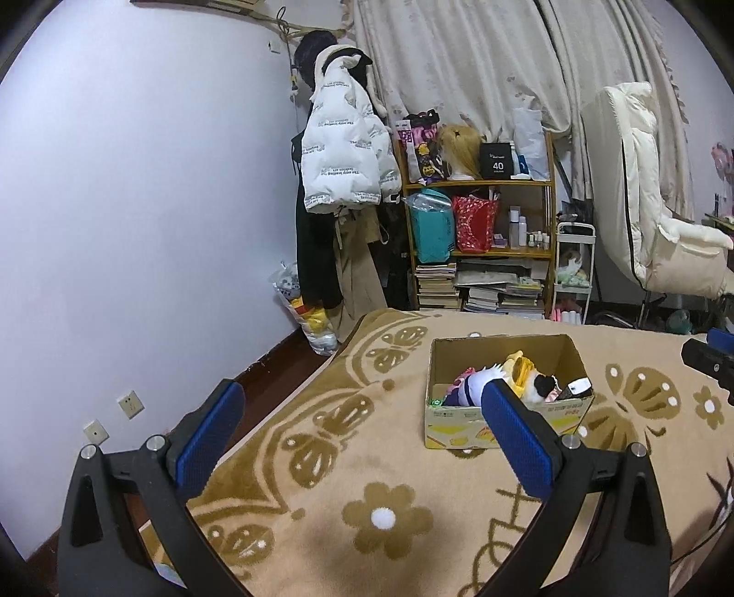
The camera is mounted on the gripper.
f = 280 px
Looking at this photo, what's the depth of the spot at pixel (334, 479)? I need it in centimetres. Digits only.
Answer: 36
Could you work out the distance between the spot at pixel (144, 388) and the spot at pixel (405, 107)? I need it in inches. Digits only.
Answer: 69
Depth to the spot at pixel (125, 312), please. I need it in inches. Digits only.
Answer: 30
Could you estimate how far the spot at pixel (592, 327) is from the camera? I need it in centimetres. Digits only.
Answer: 56
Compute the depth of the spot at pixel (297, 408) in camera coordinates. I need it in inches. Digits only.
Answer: 21
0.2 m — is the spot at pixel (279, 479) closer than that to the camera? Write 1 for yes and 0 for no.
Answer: 0
